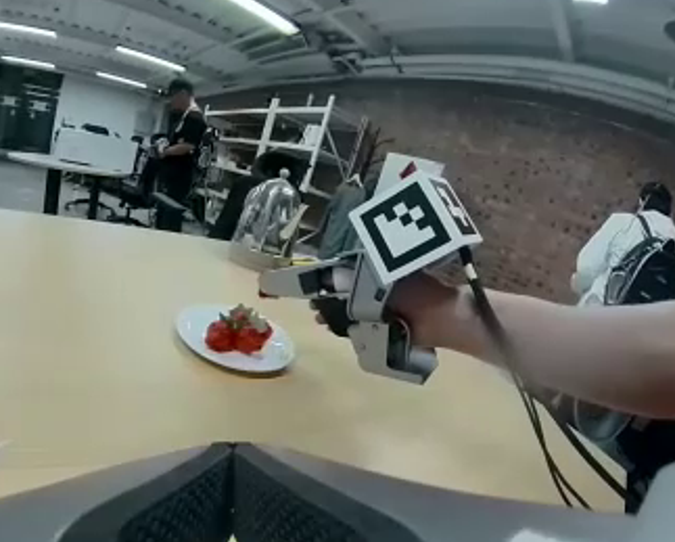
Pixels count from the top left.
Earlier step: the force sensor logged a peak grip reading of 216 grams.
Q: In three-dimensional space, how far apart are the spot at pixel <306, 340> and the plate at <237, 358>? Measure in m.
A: I'd say 0.15 m.
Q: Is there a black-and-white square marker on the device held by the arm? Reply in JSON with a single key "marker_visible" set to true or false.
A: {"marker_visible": true}
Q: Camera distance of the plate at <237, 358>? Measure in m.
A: The depth is 0.32 m.
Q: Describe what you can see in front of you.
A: A white plate with red food and a green garnish sits on a table, and an arm reaches in from the right with a gripper-like device carrying a marker cube. A shiny silver dome stands farther back on the table. Behind it are white shelving, a brick wall and two people in an indoor workspace.
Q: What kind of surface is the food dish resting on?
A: A light wood-coloured tabletop
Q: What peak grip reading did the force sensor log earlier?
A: 216 grams
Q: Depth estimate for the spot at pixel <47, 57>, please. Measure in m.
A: Looks like 3.33 m.
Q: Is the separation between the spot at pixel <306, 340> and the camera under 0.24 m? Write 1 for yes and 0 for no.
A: 0
